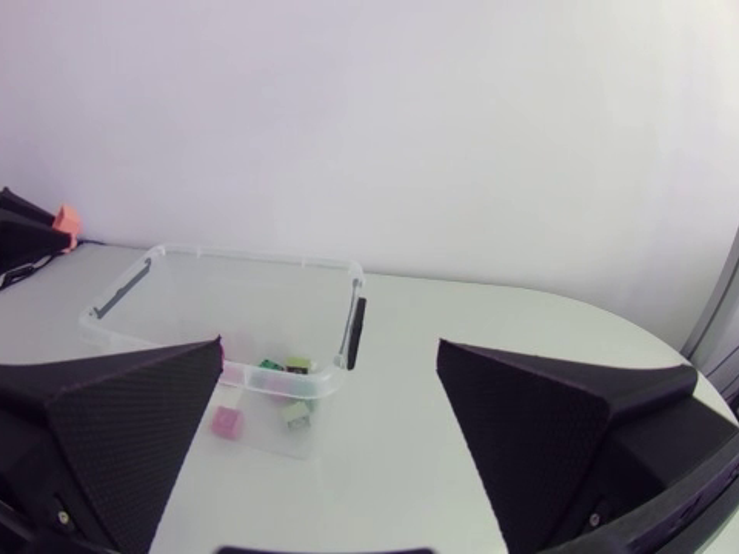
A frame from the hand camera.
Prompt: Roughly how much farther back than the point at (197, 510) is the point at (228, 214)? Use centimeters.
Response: 40.5 centimeters.

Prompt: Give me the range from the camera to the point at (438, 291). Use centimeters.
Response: 67.3 centimeters.

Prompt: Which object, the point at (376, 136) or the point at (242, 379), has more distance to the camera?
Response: The point at (376, 136).

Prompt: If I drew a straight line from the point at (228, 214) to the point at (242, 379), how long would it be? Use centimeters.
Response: 52.6 centimeters.

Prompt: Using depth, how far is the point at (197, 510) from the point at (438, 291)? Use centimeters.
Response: 54.7 centimeters.

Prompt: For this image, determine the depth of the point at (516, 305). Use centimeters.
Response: 64.3 centimeters.

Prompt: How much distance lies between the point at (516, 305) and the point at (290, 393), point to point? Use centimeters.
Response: 52.5 centimeters.

